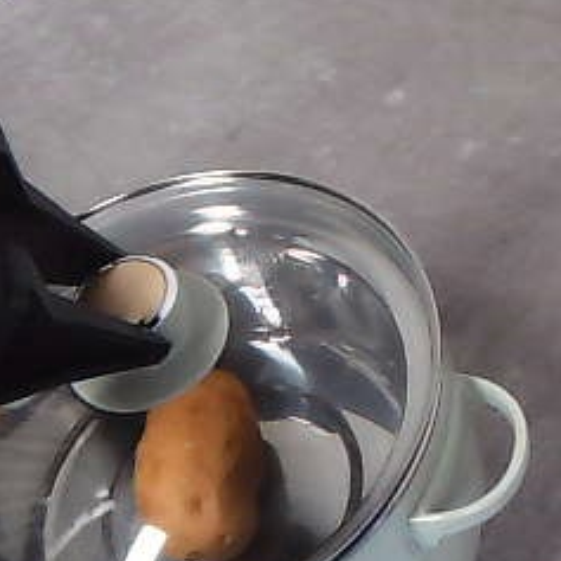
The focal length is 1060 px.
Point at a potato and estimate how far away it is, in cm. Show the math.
Position in the image: (200, 465)
Edge pixels: (136, 457), (265, 473)
Size in the image = √((265 − 136)² + (473 − 457)²) = 130 px
True size ≈ 5.9 cm
Depth = focal length × true size / size in the image = 1060 × 5.9 / 130 = 48.1 cm
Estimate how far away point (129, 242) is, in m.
0.54
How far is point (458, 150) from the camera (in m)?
0.71
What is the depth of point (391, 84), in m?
0.77
